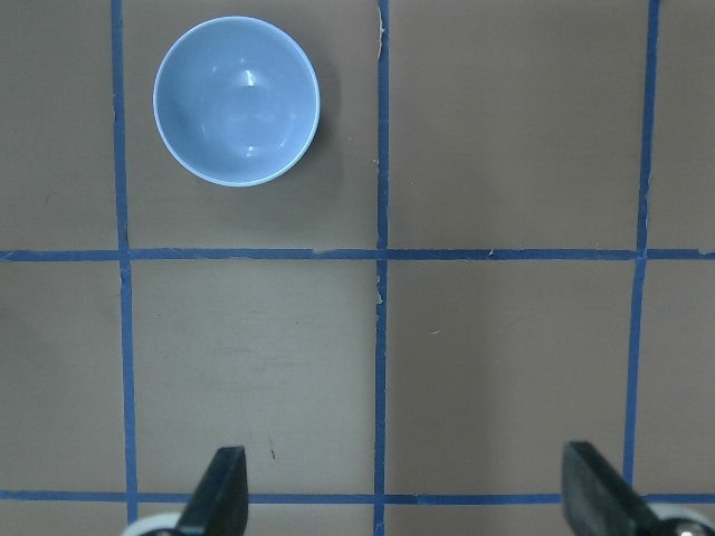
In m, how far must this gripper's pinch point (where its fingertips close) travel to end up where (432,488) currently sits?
0.385

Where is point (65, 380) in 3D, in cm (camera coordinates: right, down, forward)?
(-28.5, 10.6, 49.9)

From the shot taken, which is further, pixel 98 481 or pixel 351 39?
pixel 98 481

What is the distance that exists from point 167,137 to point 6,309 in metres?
0.242

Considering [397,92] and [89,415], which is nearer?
[397,92]

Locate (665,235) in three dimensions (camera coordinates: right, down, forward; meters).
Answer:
(0.284, -0.033, 0.483)

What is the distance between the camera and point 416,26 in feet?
1.529

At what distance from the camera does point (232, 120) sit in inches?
18.41

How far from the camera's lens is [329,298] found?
0.490 m

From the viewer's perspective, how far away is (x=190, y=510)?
112 mm

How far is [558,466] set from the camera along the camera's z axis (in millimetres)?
505

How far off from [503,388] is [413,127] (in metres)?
0.260

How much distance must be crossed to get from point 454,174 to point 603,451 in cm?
30.5

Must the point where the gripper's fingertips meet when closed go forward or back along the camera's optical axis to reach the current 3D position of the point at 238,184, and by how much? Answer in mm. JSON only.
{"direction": "forward", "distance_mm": 264}

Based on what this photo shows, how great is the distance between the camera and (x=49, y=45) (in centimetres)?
47.0

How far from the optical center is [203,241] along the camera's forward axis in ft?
1.593

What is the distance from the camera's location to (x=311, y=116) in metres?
0.432

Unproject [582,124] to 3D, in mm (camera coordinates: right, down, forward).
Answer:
(203, -133, 474)

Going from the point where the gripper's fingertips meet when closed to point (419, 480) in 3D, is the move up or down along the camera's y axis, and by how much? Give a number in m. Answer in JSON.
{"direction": "down", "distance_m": 0.149}

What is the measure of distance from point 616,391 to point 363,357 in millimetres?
245

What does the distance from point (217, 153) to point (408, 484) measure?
0.361 m

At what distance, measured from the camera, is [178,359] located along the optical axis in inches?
19.55

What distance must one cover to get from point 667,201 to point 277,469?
0.449m

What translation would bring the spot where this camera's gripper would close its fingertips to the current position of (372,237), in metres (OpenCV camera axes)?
(-0.001, -0.088, 0.324)

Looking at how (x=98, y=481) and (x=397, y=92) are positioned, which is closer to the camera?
(x=397, y=92)
